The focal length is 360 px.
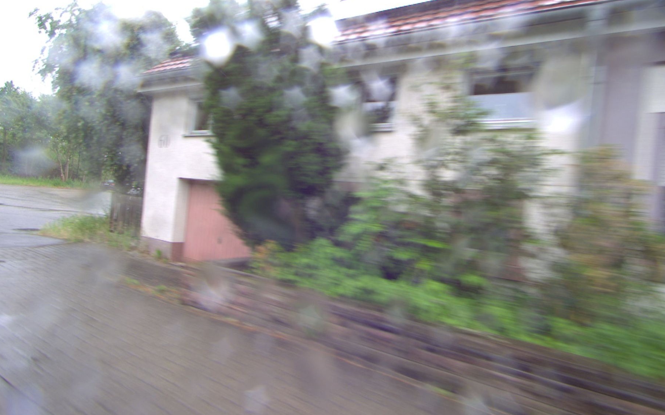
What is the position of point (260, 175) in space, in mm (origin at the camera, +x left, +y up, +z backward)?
(923, 400, -4618)

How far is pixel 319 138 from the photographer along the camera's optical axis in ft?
14.4

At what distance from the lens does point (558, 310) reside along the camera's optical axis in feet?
11.8

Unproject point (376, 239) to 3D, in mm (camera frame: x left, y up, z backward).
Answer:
(-512, -358, -4215)

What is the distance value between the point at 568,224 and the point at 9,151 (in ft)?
217

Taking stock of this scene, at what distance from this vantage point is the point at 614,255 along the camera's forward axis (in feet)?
11.4

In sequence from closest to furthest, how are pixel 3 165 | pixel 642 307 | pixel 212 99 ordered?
1. pixel 642 307
2. pixel 212 99
3. pixel 3 165

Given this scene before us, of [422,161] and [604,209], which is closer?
[604,209]

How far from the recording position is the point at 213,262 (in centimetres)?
805

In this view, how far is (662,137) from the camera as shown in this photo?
413 centimetres

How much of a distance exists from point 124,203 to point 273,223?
21.7 feet

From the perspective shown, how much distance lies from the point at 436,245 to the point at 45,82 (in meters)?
10.6

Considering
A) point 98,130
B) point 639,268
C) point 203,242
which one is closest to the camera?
point 639,268

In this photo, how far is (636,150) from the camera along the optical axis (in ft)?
13.7

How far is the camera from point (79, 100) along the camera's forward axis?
8978 mm

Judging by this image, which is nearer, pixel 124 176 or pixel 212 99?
pixel 212 99

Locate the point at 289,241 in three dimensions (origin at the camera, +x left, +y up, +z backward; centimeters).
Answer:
(59, -45, -501)

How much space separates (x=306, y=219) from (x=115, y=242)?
6.58 meters

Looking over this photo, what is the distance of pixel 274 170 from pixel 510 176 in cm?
262

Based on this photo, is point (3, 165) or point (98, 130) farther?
point (3, 165)

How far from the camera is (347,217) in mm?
7792

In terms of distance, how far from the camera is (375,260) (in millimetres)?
4168

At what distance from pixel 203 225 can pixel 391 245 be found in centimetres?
549
